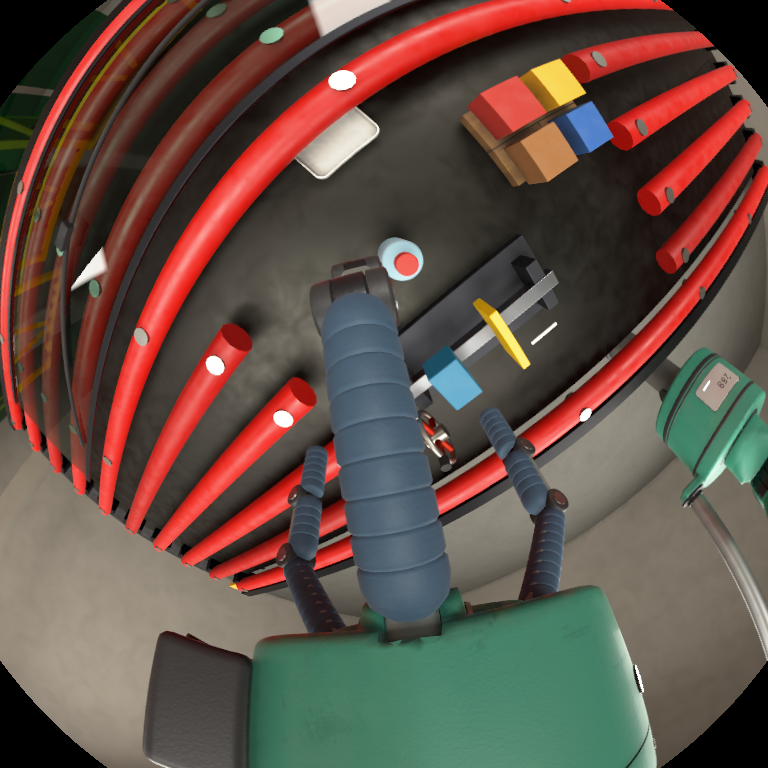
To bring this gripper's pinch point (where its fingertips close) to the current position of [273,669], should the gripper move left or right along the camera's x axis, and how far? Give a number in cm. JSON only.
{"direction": "left", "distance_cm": 2.5}

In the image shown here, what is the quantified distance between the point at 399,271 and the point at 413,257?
0.024 metres

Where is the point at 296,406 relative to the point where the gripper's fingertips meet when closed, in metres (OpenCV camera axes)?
(-0.156, 0.033, 0.299)

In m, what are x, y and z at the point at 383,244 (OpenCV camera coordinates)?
(-0.001, -0.209, 0.393)

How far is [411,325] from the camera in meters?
0.474

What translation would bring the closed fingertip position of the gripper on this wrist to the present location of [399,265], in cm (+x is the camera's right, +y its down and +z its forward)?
(1.3, -14.3, 13.6)

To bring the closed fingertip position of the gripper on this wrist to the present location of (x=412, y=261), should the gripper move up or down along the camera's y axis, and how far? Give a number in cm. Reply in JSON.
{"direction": "up", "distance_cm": 14.8}

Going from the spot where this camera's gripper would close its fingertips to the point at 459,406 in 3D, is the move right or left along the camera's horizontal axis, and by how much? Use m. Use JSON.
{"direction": "right", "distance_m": 0.108}

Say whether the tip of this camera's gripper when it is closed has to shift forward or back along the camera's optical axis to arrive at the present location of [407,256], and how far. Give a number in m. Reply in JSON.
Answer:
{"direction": "forward", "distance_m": 0.131}

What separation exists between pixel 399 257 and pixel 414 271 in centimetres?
2.5

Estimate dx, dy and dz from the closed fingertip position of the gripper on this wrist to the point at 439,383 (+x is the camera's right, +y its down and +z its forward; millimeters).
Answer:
(73, -6, 218)

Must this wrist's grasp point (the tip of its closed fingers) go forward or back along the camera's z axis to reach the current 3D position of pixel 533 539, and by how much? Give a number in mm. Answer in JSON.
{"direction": "back", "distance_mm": 71}

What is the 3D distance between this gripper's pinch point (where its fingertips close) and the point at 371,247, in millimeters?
347

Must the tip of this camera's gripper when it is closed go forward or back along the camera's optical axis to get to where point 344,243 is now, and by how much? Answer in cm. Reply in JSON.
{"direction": "forward", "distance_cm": 25.1}

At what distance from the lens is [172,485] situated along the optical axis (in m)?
0.721

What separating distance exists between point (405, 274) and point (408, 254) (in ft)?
0.080

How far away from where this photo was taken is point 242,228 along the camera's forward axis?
1.290 ft

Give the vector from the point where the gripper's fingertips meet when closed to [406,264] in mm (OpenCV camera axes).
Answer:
(21, -145, 136)

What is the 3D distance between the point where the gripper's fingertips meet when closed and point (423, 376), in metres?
0.290

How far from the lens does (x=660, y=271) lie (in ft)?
1.476
